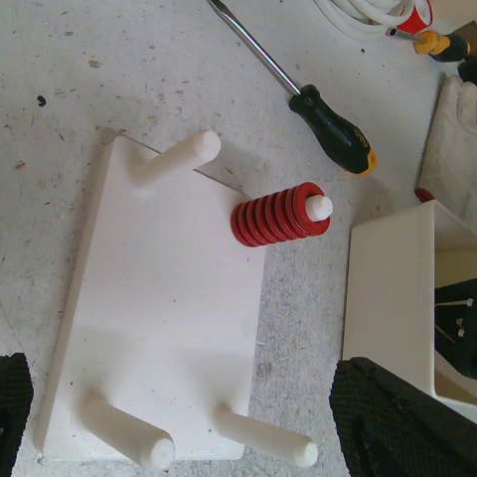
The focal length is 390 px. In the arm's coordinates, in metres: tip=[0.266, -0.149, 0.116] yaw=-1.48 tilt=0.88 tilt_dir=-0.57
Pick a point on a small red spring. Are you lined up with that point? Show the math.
Small red spring: pixel (276, 216)
Going straight down, the gripper lands at: (58, 355)
Offset right in the image ≈ 0.104 m
Offset up in the image ≈ 0.072 m
Image right, in the arm's axes = (cos(yaw), sin(yaw)) = (cos(-1.48), sin(-1.48)) = (0.091, -0.996)
Image up, in the arm's axes = (-sin(yaw), cos(yaw)) = (0.996, 0.091)
Move = offset right × image right + offset up × image up = 0.104 × (0.091, -0.996) + 0.072 × (0.996, 0.091) = (0.081, -0.097) m
Target = tip + move = (0.266, -0.149) + (0.081, -0.097) = (0.347, -0.246) m
Distance to move = √(0.081² + (-0.097)²) = 0.126 m
Lined up (within 0.02 m)? 0.126 ≥ 0.02, so no
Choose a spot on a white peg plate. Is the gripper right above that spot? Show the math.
White peg plate: pixel (167, 328)
Going straight down, the gripper lands at: (58, 355)
Offset right in the image ≈ 0.056 m
Offset up in the image ≈ 0.012 m
Image right, in the arm's axes = (cos(yaw), sin(yaw)) = (cos(-1.48), sin(-1.48)) = (0.091, -0.996)
Image up, in the arm's axes = (-sin(yaw), cos(yaw)) = (0.996, 0.091)
Move = offset right × image right + offset up × image up = 0.056 × (0.091, -0.996) + 0.012 × (0.996, 0.091) = (0.017, -0.055) m
Target = tip + move = (0.266, -0.149) + (0.017, -0.055) = (0.283, -0.204) m
Distance to move = √(0.017² + (-0.055)²) = 0.058 m
Lined up (within 0.02 m)? 0.058 ≥ 0.02, so no
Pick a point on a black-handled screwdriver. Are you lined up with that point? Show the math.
Black-handled screwdriver: pixel (326, 109)
Going straight down, the gripper lands at: (58, 355)
Offset right in the image ≈ 0.203 m
Offset up in the image ≈ 0.183 m
Image right, in the arm's axes = (cos(yaw), sin(yaw)) = (cos(-1.48), sin(-1.48)) = (0.091, -0.996)
Image up, in the arm's axes = (-sin(yaw), cos(yaw)) = (0.996, 0.091)
Move = offset right × image right + offset up × image up = 0.203 × (0.091, -0.996) + 0.183 × (0.996, 0.091) = (0.201, -0.186) m
Target = tip + move = (0.266, -0.149) + (0.201, -0.186) = (0.467, -0.335) m
Distance to move = √(0.201² + (-0.186)²) = 0.274 m
Lined up (within 0.02 m)? 0.274 ≥ 0.02, so no
